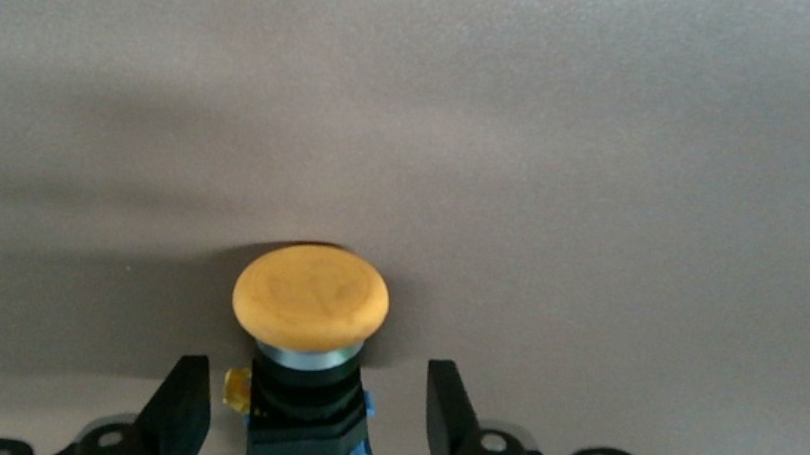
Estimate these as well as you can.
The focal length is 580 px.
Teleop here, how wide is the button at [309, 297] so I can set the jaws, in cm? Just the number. 3.8
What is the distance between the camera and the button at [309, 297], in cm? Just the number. 13.7
